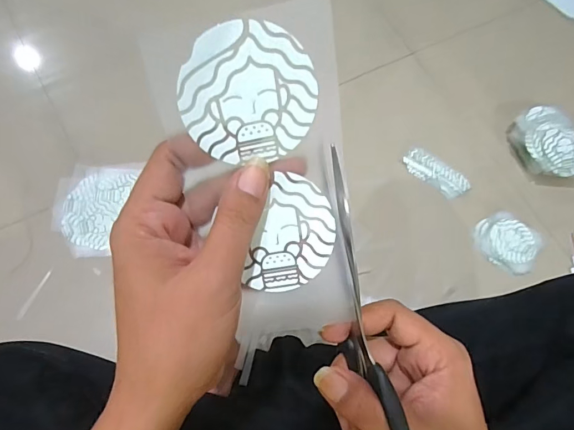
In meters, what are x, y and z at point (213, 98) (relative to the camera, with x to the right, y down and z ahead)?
(-0.036, -0.057, 0.202)

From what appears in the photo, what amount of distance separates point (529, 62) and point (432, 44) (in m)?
0.210

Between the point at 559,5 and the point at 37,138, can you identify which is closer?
the point at 37,138

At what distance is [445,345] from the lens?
25.6 centimetres

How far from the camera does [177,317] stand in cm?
18.5

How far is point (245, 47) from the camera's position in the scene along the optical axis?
19.7 centimetres

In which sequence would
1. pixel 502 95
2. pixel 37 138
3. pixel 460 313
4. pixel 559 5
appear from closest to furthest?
pixel 460 313 → pixel 37 138 → pixel 502 95 → pixel 559 5

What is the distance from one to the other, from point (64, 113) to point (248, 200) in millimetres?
593

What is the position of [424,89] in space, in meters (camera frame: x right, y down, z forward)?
(0.240, -0.219, 0.750)

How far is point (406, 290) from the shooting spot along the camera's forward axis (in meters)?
0.604

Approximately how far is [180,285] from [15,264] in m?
0.467

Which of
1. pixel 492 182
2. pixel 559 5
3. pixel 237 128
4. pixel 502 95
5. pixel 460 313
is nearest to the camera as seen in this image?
pixel 237 128

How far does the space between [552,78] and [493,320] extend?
62.9cm

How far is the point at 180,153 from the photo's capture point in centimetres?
21.1

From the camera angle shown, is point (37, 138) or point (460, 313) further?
point (37, 138)

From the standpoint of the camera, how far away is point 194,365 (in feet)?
0.621

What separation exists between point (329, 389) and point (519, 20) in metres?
0.879

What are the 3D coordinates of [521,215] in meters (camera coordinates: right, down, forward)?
(0.376, 0.003, 0.678)

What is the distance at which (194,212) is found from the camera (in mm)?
223

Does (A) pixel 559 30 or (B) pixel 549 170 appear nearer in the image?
(B) pixel 549 170

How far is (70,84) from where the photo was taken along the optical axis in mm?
694

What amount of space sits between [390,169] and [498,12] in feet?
1.367

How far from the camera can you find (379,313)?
265 mm
